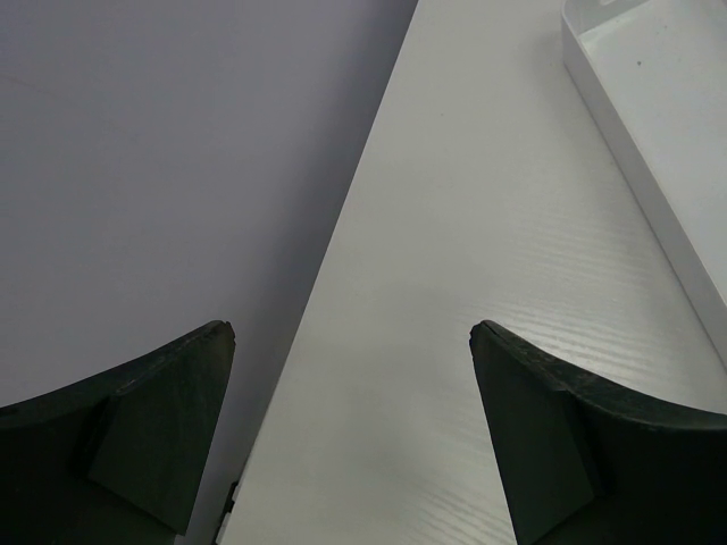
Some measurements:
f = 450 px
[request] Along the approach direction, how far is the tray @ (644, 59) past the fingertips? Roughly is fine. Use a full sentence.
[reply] Only counting the approach direction, the tray @ (644, 59) is forward of the fingertip plane by 16cm.
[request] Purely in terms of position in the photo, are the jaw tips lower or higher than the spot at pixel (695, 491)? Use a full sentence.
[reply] The jaw tips are higher in the photo.
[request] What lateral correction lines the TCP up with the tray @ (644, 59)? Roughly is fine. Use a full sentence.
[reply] I need to move sideways to line up with the tray @ (644, 59), and the move is 16cm right.
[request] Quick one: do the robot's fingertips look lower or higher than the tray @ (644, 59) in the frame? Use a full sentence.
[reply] In the frame, the robot's fingertips appear lower than the tray @ (644, 59).
